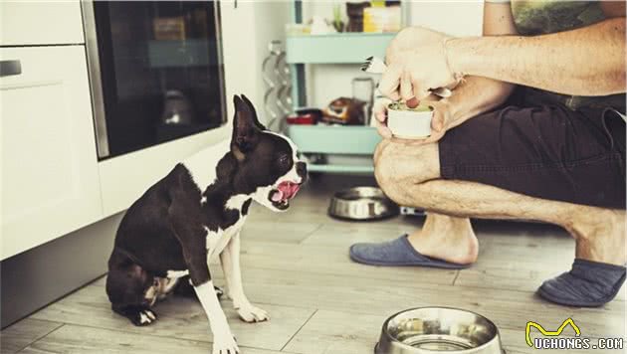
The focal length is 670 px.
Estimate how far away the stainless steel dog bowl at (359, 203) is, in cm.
246.5
